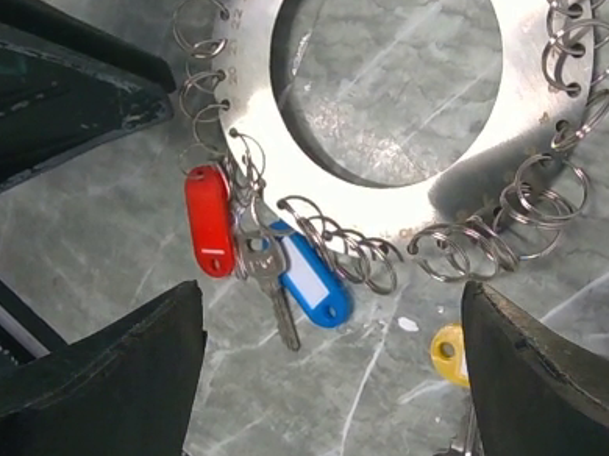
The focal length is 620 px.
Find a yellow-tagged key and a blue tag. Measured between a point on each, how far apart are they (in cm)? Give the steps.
Yellow-tagged key: pixel (445, 347), depth ≈ 22.4 cm
Blue tag: pixel (314, 286), depth ≈ 24.2 cm
Offset across the image ≈ 5.3 cm
Depth offset = 24.2 - 22.4 = 1.8 cm
Total distance = sqrt(offset across the image^2 + depth offset^2) = sqrt(5.3^2 + 1.8^2) = 5.6 cm
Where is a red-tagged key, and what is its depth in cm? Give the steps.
Pixel: (206, 191)
Edge pixels: (204, 166), (214, 276)
Size in pixels = sqrt((214 - 204)^2 + (276 - 166)^2) = 110 px
Real size ≈ 4.8 cm
Distance from the camera = focal length * real size / size in pixels = 620 * 4.8 / 110 = 27.1 cm
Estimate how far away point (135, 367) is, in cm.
10.2
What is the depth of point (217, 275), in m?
0.266
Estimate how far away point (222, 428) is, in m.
0.289
